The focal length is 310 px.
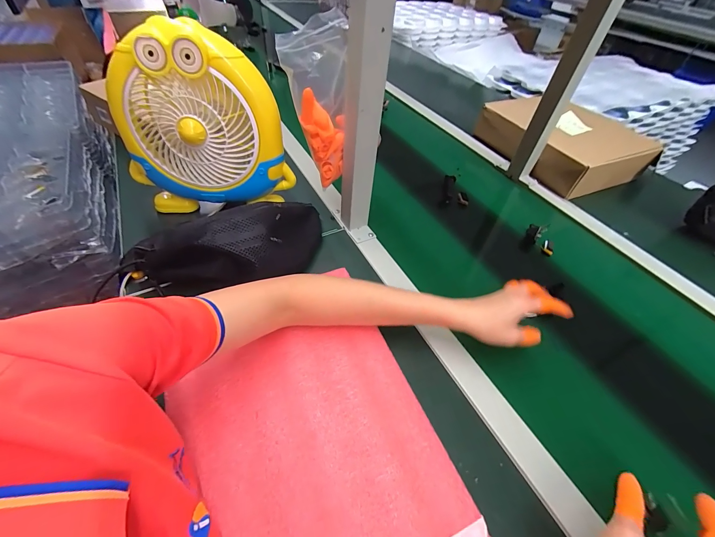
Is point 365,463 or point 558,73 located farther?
point 558,73

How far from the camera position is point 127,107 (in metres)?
0.432

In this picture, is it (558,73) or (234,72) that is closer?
(234,72)

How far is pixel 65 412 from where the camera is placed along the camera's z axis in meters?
0.164

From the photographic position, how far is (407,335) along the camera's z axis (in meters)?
0.424

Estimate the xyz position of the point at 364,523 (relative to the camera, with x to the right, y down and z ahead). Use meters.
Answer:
(0.007, 0.235, 0.286)

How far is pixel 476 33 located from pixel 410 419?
2.012 meters

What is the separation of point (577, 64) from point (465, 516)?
712mm

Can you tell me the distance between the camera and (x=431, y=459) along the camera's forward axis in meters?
0.319

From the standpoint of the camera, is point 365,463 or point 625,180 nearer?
point 365,463

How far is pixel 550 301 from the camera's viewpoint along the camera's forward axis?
0.382 meters

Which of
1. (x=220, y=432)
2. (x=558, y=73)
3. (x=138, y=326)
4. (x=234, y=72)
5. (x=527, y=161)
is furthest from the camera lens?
(x=527, y=161)

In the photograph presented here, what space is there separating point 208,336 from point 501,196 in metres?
0.731

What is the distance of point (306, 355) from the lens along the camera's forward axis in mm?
386

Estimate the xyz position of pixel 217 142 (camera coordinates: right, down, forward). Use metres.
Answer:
(-0.213, -0.191, 0.470)

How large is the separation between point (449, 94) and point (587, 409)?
1228 millimetres

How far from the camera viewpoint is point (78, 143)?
650 millimetres

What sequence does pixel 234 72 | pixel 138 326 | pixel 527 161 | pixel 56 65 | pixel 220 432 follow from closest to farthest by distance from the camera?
pixel 138 326 → pixel 220 432 → pixel 234 72 → pixel 527 161 → pixel 56 65

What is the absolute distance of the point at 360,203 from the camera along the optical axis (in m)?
0.531

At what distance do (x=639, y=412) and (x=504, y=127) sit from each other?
648mm

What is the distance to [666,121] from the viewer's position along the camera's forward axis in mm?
1012

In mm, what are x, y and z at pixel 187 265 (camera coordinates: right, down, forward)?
(-234, -4, 425)

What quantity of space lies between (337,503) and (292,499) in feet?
0.144
